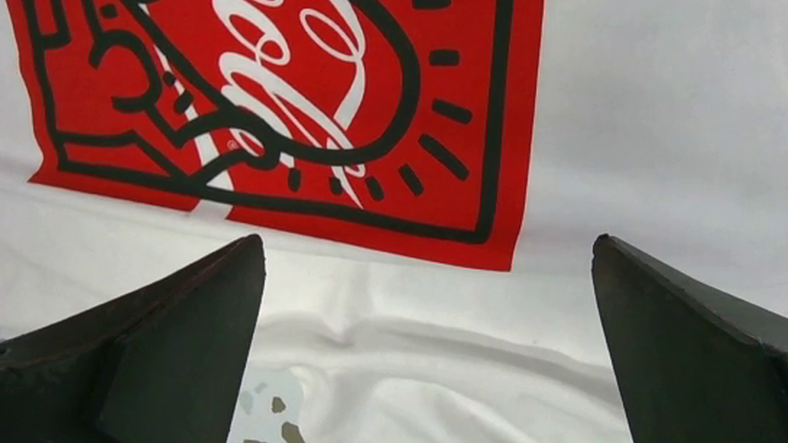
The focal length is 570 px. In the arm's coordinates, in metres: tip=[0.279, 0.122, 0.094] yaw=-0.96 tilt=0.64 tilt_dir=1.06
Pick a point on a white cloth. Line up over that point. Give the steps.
White cloth: at (712, 97)
Where the gripper would land: (495, 161)
Gap right in the image ≈ 0.075 m
Gap up in the image ≈ 0.029 m
Image right, in the arm's axes = (cos(yaw), sin(yaw)) = (cos(-0.96), sin(-0.96)) = (0.574, -0.819)
Image up, in the arm's axes = (-sin(yaw), cos(yaw)) = (0.819, 0.574)
Move = gap right × image right + gap up × image up = 0.075 × (0.574, -0.819) + 0.029 × (0.819, 0.574) = (0.067, -0.045) m
Goal = tip + move = (0.279, 0.122) + (0.067, -0.045) = (0.346, 0.077) m
Distance to move = √(0.067² + (-0.045)²) = 0.081 m
Lined up already (within 0.02 m)? 0.081 ≥ 0.02, so no
